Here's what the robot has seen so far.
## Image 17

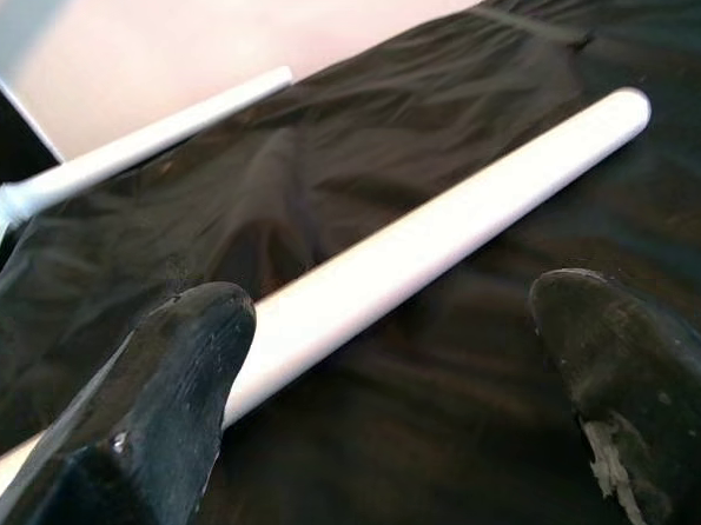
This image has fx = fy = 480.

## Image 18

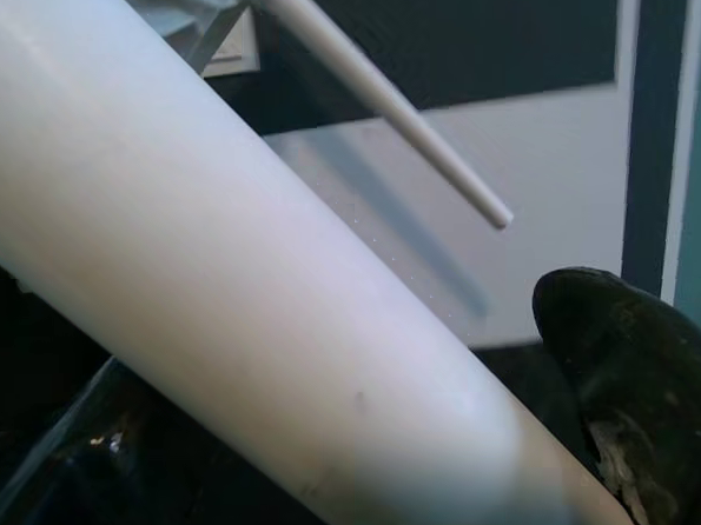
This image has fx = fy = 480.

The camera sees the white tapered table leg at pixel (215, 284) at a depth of 0.055 metres.
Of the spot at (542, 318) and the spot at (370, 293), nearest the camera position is the spot at (370, 293).
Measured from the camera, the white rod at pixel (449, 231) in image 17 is 0.207 metres away.
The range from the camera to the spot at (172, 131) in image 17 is 0.567 metres.
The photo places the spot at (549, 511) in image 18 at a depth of 0.064 metres.
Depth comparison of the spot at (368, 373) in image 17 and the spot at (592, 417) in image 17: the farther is the spot at (368, 373) in image 17.
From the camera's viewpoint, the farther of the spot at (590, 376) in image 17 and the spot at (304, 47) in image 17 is the spot at (304, 47) in image 17.
